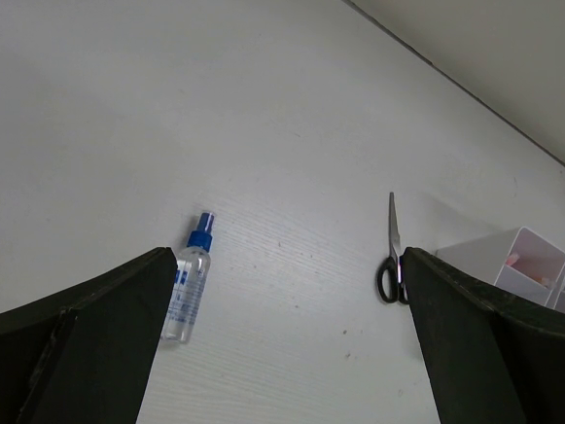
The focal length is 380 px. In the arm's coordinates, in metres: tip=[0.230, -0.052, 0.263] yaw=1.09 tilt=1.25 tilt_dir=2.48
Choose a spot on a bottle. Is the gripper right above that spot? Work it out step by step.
Bottle: at (187, 291)
Spot straight below the gripper: (174, 304)
Error right in the picture ≈ 0.008 m
Error up in the picture ≈ 0.012 m
Picture right, in the arm's axes = (cos(yaw), sin(yaw)) = (cos(1.09), sin(1.09)) = (0.462, 0.887)
Picture up, in the arm's axes = (-sin(yaw), cos(yaw)) = (-0.887, 0.462)
Move = error right × picture right + error up × picture up = 0.008 × (0.462, 0.887) + 0.012 × (-0.887, 0.462) = (-0.007, 0.013) m
Goal = tip + move = (0.230, -0.052) + (-0.007, 0.013) = (0.223, -0.039) m
Length of the move = √((-0.007)² + 0.013²) = 0.015 m
Lined up (within 0.02 m)? 0.015 < 0.02, so yes
